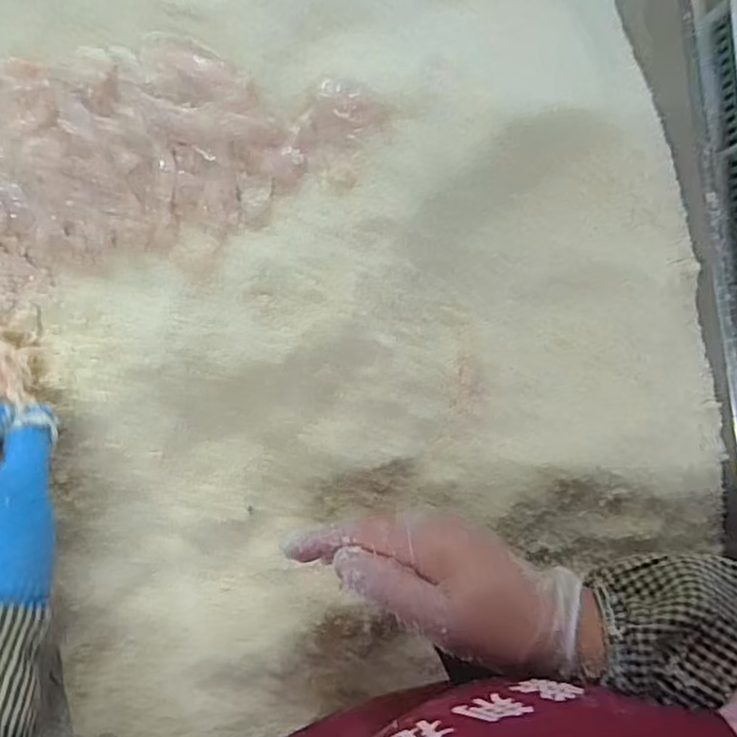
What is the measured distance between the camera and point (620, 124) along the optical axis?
1.730 feet

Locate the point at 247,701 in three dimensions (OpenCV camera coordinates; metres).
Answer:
(-0.092, 0.249, 0.435)

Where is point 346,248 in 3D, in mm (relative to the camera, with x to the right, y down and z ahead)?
(-20, -84, 454)

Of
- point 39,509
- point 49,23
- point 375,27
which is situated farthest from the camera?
point 375,27

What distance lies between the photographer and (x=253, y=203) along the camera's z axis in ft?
1.47

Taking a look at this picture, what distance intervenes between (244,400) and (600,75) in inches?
14.89

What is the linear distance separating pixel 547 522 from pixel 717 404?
0.15 metres

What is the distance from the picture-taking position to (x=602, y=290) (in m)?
0.52

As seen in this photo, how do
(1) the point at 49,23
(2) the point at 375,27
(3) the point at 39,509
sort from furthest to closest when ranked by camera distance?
(2) the point at 375,27 > (1) the point at 49,23 > (3) the point at 39,509

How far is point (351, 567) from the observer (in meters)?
0.34

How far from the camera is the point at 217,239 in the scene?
44.0 cm

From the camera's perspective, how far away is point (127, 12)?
0.42 metres

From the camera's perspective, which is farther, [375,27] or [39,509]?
[375,27]

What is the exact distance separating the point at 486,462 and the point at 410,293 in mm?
140

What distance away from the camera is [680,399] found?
0.51 meters

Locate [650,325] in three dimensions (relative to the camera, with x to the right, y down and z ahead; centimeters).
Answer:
(20.9, -2.9, 51.2)

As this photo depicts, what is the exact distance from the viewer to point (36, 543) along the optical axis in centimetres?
30.5

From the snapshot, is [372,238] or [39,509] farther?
[372,238]

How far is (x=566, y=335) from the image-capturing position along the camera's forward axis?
20.15 inches

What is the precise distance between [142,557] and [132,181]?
274 mm

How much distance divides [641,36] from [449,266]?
0.24 m

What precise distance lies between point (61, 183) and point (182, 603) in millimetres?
312

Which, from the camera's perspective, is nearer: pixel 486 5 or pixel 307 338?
pixel 307 338
